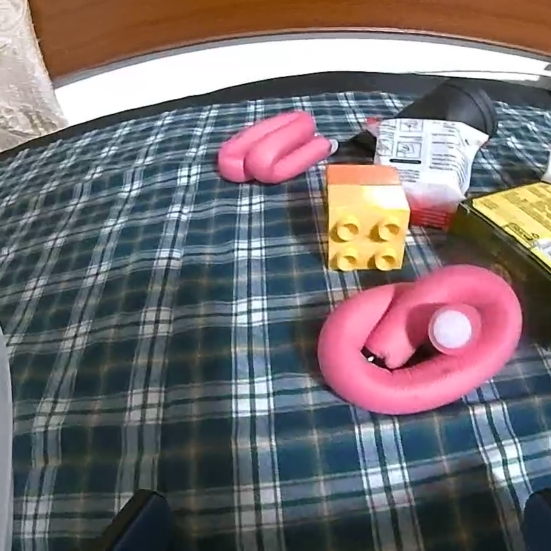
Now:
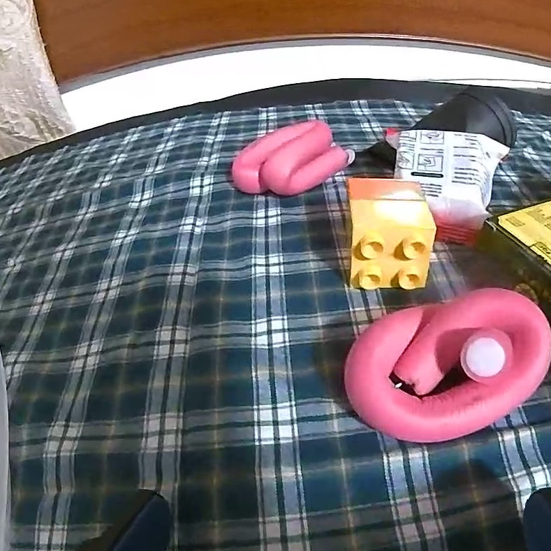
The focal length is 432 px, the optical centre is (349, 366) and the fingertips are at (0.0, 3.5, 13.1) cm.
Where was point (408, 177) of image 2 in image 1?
[386, 163]
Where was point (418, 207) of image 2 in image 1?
[393, 191]
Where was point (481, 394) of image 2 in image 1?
[450, 366]
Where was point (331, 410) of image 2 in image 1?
[306, 384]
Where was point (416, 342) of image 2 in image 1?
[387, 317]
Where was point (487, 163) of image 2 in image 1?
[465, 150]
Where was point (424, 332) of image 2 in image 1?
[395, 308]
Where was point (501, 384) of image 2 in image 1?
[469, 357]
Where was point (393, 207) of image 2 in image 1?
[369, 191]
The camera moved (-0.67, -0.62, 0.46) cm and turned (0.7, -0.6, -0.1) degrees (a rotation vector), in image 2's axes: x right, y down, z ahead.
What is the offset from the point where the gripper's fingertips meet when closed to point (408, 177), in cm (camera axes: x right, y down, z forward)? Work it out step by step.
Same point in image 1: (386, 163)
Lens distortion: too large to triangulate
Depth by eye ≈ 17.8 cm
Right of the camera ≈ 2.6 cm
Down from the camera ≈ -8.5 cm
Offset = (right, down, depth) - fingertips = (2.6, -8.5, 17.8) - (0.0, 3.5, 13.1) = (2.6, -12.0, 4.7) cm
Between the fingers? no
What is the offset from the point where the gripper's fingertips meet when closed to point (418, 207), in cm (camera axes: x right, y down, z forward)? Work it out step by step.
Same point in image 1: (393, 191)
Lens distortion: too large to triangulate
Depth by eye ≈ 15.1 cm
Right of the camera ≈ 2.6 cm
Down from the camera ≈ -5.9 cm
Offset = (right, down, depth) - fingertips = (2.6, -5.9, 15.1) - (0.0, 3.5, 13.1) = (2.6, -9.4, 2.0) cm
Between the fingers? no
